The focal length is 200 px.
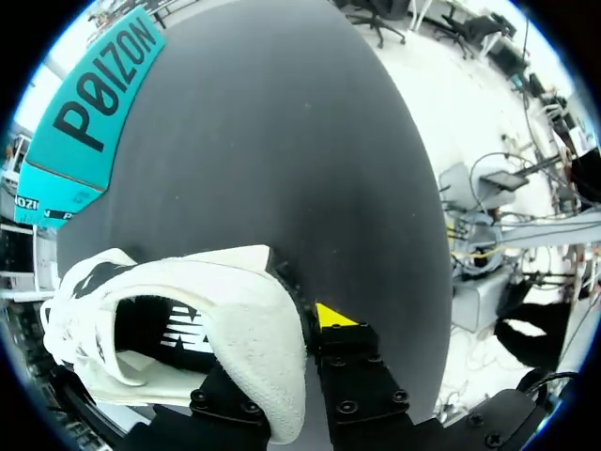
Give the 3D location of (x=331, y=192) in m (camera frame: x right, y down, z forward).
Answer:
(0.023, -0.031, 0.154)

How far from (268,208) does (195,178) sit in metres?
0.079

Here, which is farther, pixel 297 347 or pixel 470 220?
pixel 470 220

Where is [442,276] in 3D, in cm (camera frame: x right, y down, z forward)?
(12.7, 4.1, 14.3)

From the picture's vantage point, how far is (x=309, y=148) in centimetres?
15.9

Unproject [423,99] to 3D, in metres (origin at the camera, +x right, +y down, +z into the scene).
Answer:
(0.869, -0.942, 0.980)

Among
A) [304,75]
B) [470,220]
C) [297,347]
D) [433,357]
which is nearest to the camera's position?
[297,347]

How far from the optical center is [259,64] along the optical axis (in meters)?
0.175

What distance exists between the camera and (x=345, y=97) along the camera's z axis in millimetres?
164

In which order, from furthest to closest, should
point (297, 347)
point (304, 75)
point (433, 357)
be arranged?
1. point (304, 75)
2. point (433, 357)
3. point (297, 347)

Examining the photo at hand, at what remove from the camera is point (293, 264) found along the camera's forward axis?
15.0cm

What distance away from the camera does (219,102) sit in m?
0.170

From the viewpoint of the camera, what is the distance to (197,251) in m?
0.154

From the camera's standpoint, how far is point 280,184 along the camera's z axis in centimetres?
15.7

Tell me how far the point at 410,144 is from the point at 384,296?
0.466 feet

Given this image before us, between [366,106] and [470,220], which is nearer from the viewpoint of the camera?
[366,106]

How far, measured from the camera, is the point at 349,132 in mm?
160

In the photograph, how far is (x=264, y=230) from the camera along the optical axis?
6.04 inches

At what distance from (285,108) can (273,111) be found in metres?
0.011

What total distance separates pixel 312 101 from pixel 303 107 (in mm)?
12

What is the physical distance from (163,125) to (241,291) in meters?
0.228

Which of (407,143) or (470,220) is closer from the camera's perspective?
(407,143)

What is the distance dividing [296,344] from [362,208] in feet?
0.368
